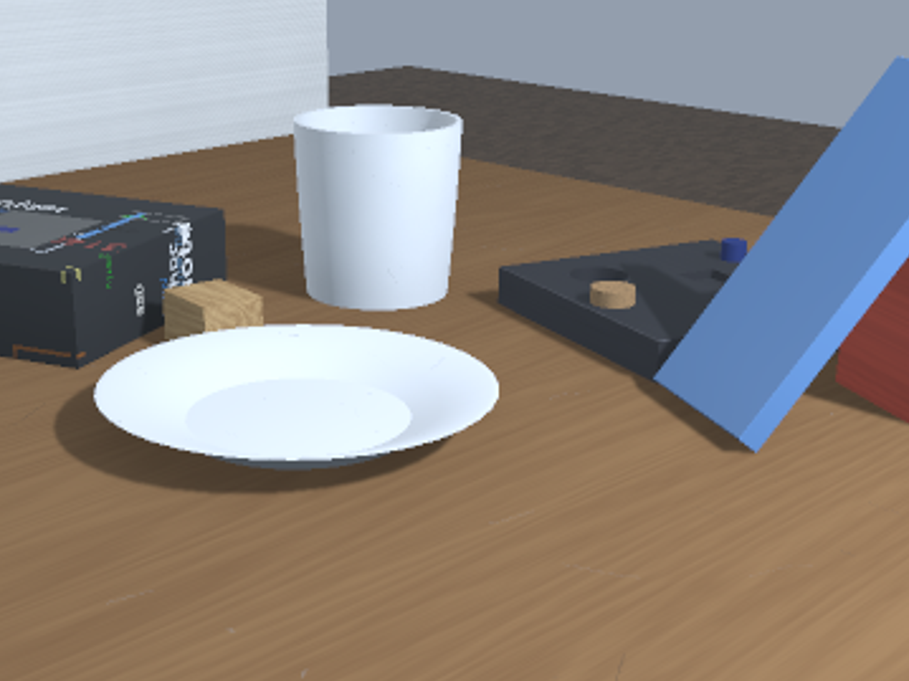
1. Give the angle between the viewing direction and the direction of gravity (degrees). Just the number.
72
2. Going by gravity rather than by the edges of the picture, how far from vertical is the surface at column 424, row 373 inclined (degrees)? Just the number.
68
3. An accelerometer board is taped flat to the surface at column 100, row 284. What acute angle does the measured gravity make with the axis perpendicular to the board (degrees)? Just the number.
90
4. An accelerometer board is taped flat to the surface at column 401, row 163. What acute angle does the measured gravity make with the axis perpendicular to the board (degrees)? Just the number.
87
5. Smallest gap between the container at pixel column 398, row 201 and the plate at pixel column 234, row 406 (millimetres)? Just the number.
89
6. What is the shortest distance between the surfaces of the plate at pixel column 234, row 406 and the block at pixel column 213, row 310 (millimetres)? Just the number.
15
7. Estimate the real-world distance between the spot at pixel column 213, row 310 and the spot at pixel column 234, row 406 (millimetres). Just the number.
87
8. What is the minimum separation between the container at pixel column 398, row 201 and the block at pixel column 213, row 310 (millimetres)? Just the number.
68
